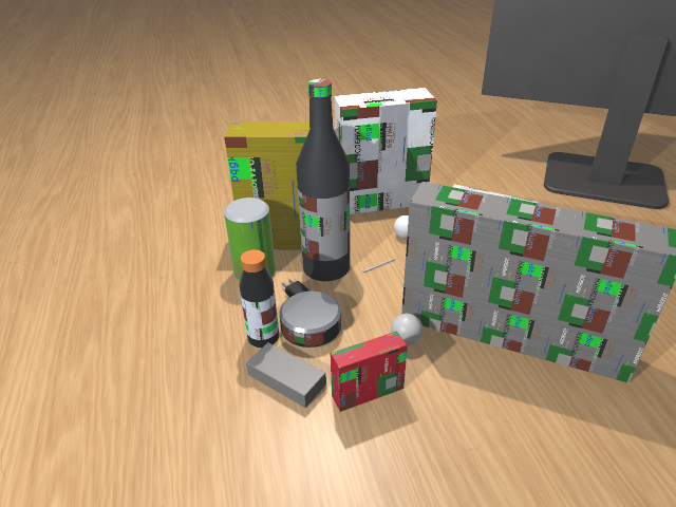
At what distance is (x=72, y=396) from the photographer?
0.689 m

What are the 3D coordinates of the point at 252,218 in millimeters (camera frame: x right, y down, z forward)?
(-122, -51, 788)

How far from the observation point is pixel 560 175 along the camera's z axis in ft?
3.605

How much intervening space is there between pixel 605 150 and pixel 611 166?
35mm

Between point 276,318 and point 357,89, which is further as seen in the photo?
point 357,89

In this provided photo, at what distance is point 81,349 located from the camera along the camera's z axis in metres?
0.754

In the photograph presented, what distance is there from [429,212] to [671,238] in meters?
0.263

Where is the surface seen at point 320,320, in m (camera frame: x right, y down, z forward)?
(-0.023, 0.090, 0.741)

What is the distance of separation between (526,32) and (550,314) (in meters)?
0.574

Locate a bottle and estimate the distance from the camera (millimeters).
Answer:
(258,300), 700 millimeters

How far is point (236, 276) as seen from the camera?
86.1 cm

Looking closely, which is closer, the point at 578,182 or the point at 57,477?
the point at 57,477

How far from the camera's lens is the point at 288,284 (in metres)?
0.857

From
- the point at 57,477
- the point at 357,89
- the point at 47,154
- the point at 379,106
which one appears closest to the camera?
the point at 57,477

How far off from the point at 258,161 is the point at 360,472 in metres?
0.467

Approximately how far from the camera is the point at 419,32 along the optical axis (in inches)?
77.92

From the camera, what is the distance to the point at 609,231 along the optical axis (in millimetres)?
612

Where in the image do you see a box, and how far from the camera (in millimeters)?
(368, 370), 639 millimeters

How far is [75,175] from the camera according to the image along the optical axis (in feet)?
3.784
